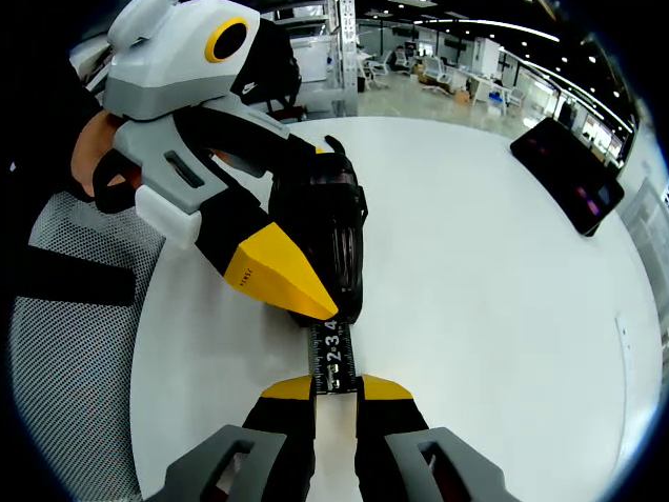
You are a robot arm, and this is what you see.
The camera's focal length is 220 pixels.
Camera-to-black measuring tape at (332, 357) range?
=> 10.9 cm.
How much more depth does the spot at pixel (284, 319) have than the spot at pixel (338, 392)?
=> 5.3 cm.
Depth to the spot at pixel (428, 403), please.
=> 10.9 cm.
camera distance: the spot at pixel (374, 104) less than the spot at pixel (328, 377)?
=> Nope.
